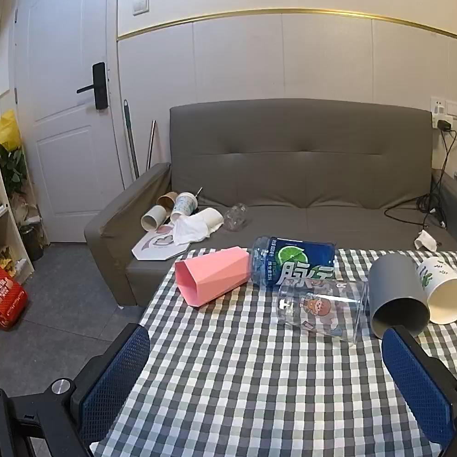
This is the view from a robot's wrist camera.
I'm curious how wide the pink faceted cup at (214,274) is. 0.057 m
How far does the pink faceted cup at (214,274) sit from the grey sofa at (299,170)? 0.850 m
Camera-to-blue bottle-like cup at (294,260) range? 0.349 m
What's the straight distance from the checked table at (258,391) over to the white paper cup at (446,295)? 0.253 m
